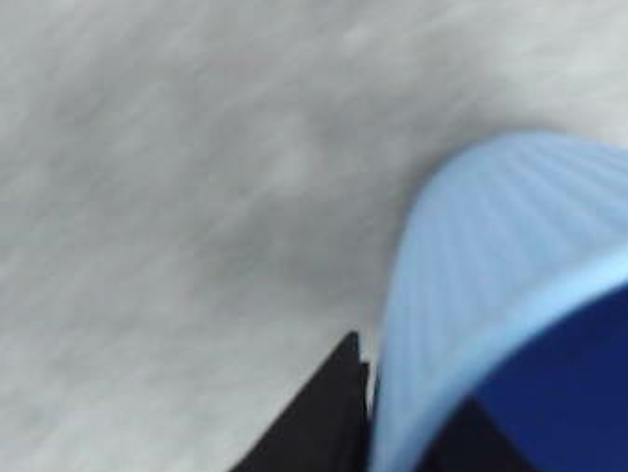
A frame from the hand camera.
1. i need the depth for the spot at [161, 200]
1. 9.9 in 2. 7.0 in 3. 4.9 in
2
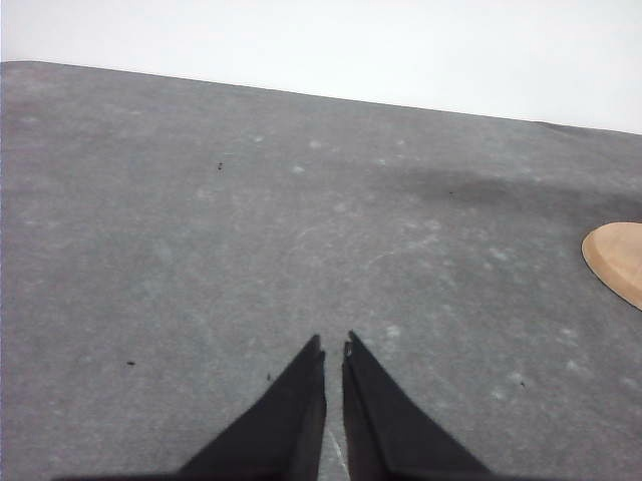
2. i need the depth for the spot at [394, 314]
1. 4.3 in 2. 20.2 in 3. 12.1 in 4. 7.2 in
3
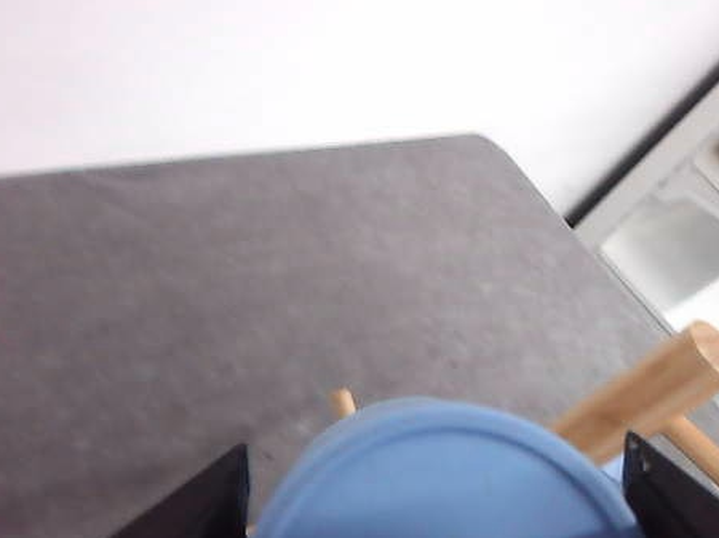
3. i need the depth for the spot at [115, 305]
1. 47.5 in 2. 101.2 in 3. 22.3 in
3
